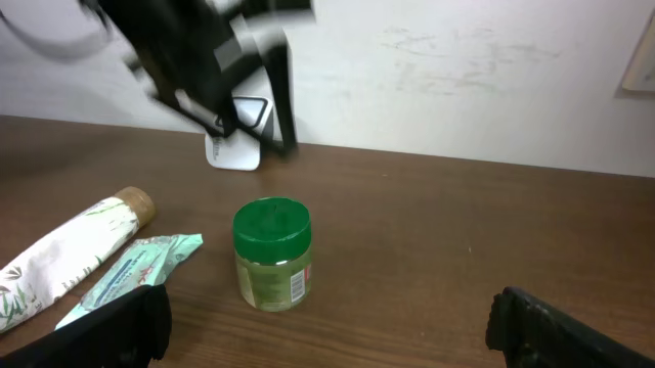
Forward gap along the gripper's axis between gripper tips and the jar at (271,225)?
16.4 centimeters
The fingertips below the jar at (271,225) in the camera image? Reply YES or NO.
YES
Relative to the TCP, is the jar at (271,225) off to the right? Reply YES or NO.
NO
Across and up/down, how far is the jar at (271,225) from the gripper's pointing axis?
left by 4.5 centimeters; down by 7.5 centimeters
